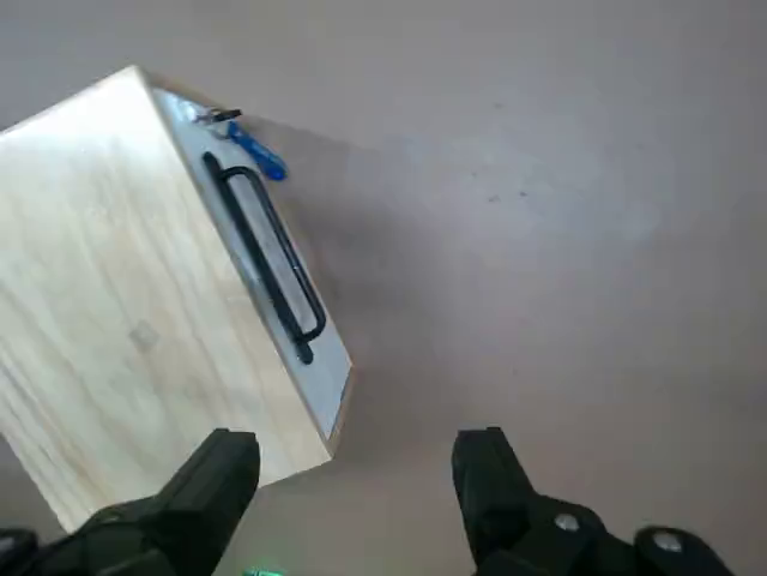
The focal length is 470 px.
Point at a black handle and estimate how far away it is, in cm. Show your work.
Position in the image: (222, 174)
Edge pixels: (230, 168), (313, 339)
Apparent size = √((313 - 230)² + (339 - 168)²) = 190 px
Physical size ≈ 16.5 cm
Distance = focal length · physical size / apparent size = 470 · 16.5 / 190 = 40.8 cm
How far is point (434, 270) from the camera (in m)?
0.566
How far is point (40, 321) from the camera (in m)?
0.379
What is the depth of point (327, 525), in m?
0.651
